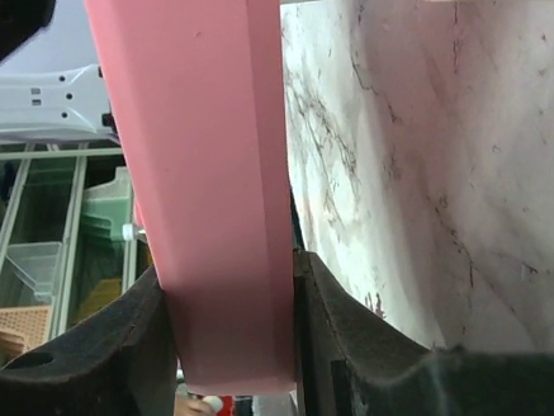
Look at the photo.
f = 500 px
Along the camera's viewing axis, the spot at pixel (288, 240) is 103 mm out.
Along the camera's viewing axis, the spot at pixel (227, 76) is 82 mm out.
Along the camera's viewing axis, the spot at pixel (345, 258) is 226 mm out.
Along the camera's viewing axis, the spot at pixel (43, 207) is 2779 mm out.
